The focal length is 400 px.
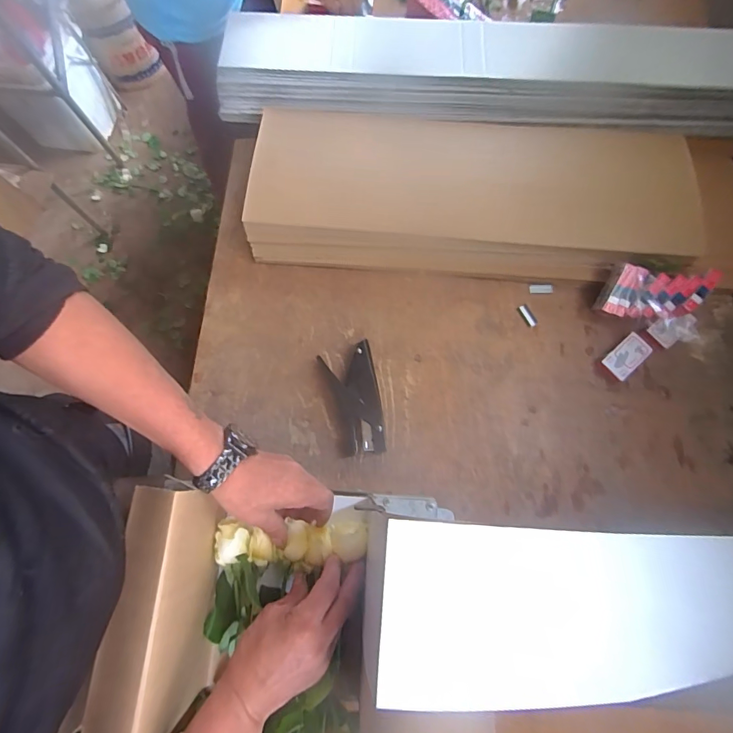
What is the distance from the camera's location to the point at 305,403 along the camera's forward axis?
55.7 cm

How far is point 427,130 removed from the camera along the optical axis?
2.010ft

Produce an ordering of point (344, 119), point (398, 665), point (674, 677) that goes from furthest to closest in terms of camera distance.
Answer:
1. point (344, 119)
2. point (674, 677)
3. point (398, 665)

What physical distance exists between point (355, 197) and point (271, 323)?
0.733 ft

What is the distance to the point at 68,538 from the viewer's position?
0.946 ft

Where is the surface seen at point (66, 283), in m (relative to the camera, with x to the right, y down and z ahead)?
(-0.245, -0.068, 0.326)

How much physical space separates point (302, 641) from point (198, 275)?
126.3cm

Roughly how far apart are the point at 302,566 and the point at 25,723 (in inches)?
9.44

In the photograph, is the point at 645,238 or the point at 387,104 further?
the point at 387,104

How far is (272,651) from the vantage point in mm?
364

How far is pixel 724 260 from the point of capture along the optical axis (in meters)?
0.576

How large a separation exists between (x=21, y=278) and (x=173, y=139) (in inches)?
59.74

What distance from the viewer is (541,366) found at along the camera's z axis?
0.568 m

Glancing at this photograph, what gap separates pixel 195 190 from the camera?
146.0cm

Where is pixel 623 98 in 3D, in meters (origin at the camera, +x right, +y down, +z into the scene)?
(0.402, -0.420, 0.621)

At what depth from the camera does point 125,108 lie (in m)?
1.482

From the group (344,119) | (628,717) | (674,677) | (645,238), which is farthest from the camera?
(344,119)

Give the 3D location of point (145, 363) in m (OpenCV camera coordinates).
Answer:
(-0.201, -0.003, 0.366)

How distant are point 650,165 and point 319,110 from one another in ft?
1.705

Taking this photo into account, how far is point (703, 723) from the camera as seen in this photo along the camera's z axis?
45.2 centimetres

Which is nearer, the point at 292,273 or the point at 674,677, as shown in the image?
the point at 674,677

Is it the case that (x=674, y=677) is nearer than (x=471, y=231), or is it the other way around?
(x=674, y=677)

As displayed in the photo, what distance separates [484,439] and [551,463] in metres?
0.095
